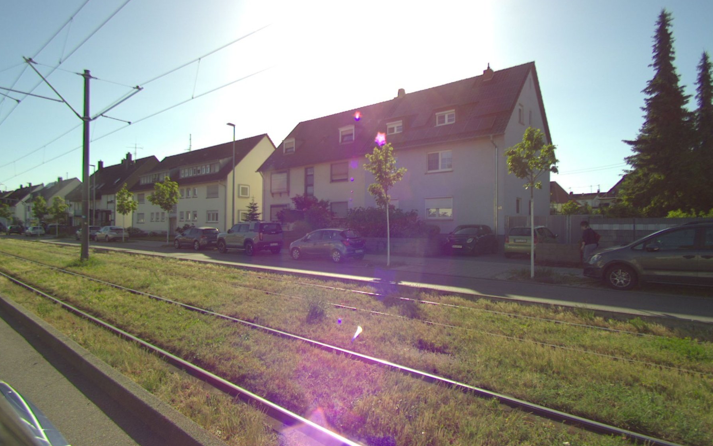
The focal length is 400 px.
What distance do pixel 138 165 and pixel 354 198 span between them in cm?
5030

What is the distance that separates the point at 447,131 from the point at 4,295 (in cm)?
2206

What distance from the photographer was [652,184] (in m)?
22.9

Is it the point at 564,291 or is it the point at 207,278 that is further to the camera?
the point at 207,278

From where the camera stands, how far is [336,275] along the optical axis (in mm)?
12120

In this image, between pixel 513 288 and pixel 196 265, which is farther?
pixel 196 265

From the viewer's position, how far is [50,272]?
38.7 feet

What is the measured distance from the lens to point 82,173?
14429 millimetres

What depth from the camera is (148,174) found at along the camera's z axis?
52.5 m

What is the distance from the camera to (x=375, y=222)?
22213mm

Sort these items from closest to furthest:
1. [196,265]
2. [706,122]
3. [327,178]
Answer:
[196,265] → [706,122] → [327,178]

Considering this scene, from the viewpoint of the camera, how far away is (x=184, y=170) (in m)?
46.7

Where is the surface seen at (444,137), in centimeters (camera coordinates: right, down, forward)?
(527, -498, 2394)

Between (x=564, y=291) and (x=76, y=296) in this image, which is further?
(x=564, y=291)

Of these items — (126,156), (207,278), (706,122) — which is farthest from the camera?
(126,156)

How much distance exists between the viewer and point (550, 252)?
1519cm

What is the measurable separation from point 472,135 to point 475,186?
2.82 m

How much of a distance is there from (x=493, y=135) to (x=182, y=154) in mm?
46887

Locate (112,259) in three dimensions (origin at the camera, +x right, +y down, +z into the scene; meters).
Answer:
(-10.48, 1.54, 16.72)

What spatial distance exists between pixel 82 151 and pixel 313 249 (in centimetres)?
968

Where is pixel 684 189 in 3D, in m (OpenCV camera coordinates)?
(17.58, -1.75, 21.74)

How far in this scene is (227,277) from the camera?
36.7 feet

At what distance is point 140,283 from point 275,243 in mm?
11332
